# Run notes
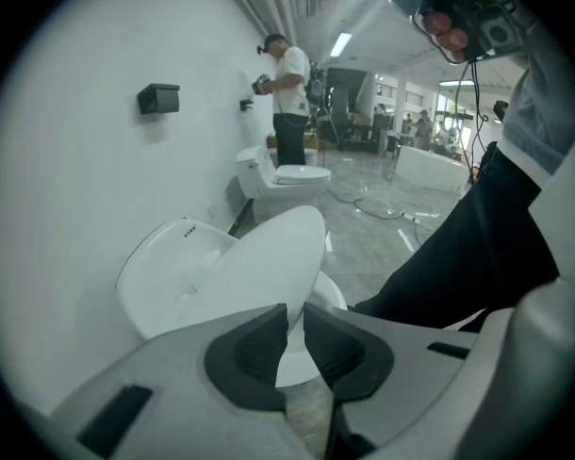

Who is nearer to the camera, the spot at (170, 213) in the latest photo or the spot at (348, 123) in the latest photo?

The spot at (170, 213) in the latest photo

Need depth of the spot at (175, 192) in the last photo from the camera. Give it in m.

0.63 meters

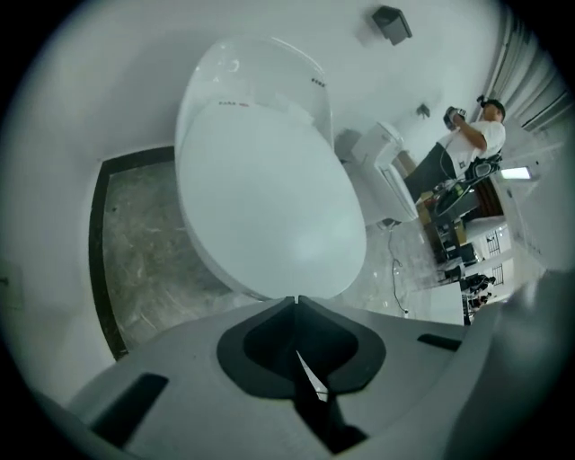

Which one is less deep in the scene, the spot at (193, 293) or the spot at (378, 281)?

The spot at (193, 293)

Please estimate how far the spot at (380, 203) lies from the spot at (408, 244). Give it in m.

1.41 meters

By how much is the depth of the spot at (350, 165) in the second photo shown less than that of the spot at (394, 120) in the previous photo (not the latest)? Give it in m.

2.26 meters

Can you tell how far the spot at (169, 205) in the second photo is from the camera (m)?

0.47 meters

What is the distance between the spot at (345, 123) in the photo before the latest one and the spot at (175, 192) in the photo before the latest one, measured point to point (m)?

4.83 meters

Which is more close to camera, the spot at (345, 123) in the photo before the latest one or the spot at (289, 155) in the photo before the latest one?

The spot at (289, 155) in the photo before the latest one

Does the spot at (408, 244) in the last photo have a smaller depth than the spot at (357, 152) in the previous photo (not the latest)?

Yes

